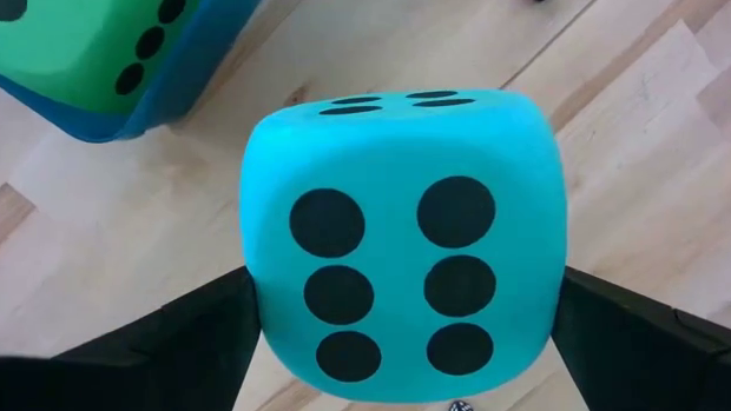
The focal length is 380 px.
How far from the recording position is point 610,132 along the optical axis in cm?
23.8

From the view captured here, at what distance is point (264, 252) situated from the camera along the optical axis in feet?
0.29

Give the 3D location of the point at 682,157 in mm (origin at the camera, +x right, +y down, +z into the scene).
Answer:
(205, -31, 242)

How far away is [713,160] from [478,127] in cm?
26.0

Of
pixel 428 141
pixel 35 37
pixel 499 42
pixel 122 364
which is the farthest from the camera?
pixel 499 42

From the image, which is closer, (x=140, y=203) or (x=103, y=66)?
(x=103, y=66)

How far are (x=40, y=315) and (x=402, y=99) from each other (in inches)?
11.43

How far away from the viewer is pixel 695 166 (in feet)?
0.80

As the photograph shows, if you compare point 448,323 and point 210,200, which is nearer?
point 448,323

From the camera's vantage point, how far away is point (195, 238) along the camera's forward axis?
9.74 inches

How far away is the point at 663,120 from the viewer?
237 millimetres

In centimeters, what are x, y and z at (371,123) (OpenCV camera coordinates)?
(0.1, -1.8, 8.2)

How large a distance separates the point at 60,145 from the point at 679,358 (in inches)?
11.83

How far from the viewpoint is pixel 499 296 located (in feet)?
0.29

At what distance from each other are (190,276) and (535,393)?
25.8 cm

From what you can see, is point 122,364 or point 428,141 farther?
point 428,141

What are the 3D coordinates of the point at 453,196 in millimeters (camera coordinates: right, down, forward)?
(19, -2, 82)

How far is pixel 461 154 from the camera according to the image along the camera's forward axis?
8.0 cm

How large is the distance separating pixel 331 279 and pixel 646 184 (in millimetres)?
248

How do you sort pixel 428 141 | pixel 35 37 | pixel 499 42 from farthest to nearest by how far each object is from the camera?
pixel 499 42
pixel 35 37
pixel 428 141

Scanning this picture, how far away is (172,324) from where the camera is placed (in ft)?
0.22

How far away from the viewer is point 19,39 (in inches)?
5.75

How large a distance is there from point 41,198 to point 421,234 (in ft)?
0.87
